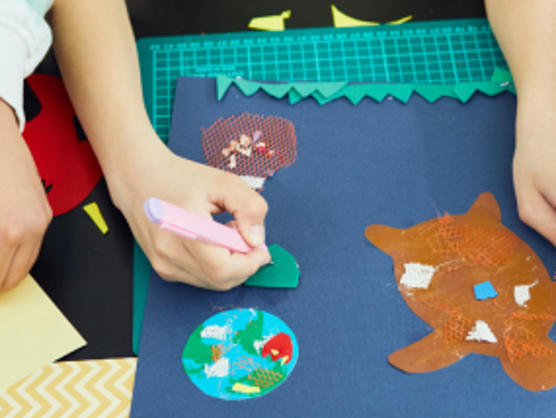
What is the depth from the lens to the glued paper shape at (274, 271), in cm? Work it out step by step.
Opposite edges: (245, 281), (298, 280)
True size across the line of sight ~ 3.8 cm
Apparent size = sqrt((298 - 245)**2 + (281 - 280)**2) = 53 px
Focal length ~ 1040 px
Depth = focal length * true size / apparent size = 1040 * 3.8 / 53 = 74.6 cm
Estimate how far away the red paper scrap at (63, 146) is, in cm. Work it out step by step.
Opposite edges: (31, 75), (80, 203)
True size across the line of sight ~ 11.0 cm
Apparent size = sqrt((80 - 31)**2 + (203 - 75)**2) = 137 px
Depth = focal length * true size / apparent size = 1040 * 11.0 / 137 = 83.5 cm
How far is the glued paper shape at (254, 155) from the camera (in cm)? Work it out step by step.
Opposite edges: (202, 150), (297, 150)
True size across the line of sight ~ 7.5 cm
Apparent size = 297 - 202 = 95 px
Depth = focal length * true size / apparent size = 1040 * 7.5 / 95 = 82.1 cm
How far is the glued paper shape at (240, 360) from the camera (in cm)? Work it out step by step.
Opposite edges: (182, 354), (298, 354)
True size across the line of sight ~ 7.7 cm
Apparent size = 298 - 182 = 116 px
Depth = focal length * true size / apparent size = 1040 * 7.7 / 116 = 69.0 cm
